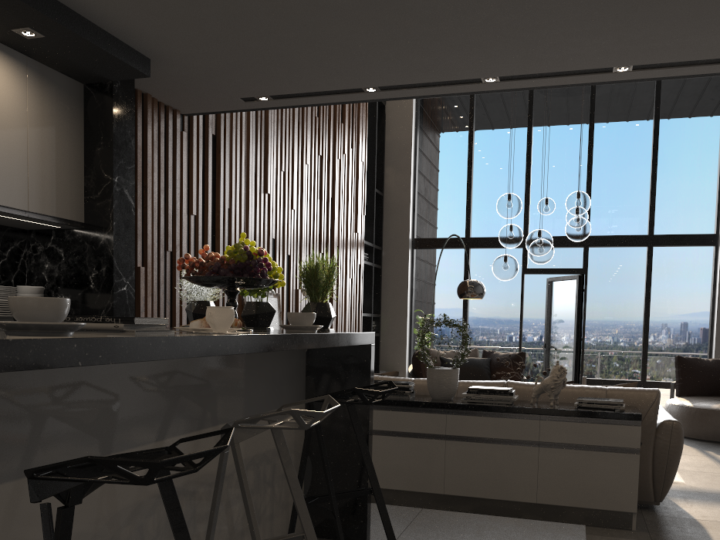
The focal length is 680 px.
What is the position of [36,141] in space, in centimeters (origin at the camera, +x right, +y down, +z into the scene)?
(-173, -68, 379)

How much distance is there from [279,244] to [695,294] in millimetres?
6159

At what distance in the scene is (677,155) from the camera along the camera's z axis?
964cm

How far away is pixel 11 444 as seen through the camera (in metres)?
1.38

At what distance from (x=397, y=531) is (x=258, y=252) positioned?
1.43 metres

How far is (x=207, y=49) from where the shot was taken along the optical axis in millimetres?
3880

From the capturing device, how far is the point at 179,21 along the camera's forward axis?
140 inches

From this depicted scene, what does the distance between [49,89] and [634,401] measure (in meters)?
3.92

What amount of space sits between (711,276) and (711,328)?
0.72 metres

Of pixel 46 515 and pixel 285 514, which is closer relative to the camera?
pixel 46 515

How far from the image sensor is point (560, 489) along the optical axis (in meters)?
3.93

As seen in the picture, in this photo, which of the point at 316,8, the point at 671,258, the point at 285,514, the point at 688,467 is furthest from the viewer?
the point at 671,258

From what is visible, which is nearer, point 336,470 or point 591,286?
point 336,470

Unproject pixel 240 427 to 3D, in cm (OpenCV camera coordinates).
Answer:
(-30, 39, 166)

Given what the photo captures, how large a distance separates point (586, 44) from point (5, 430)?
10.9ft

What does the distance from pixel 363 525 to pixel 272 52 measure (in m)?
2.56

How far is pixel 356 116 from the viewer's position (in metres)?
8.80

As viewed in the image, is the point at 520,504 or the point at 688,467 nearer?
the point at 520,504

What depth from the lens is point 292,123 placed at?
22.5 feet

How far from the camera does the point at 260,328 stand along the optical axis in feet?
9.25

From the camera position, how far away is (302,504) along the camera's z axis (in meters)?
1.94

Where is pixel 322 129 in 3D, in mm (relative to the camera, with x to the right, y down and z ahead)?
(-411, -1513, 7678)

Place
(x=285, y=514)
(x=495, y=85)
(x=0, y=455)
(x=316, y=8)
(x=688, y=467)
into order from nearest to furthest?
1. (x=0, y=455)
2. (x=285, y=514)
3. (x=316, y=8)
4. (x=495, y=85)
5. (x=688, y=467)
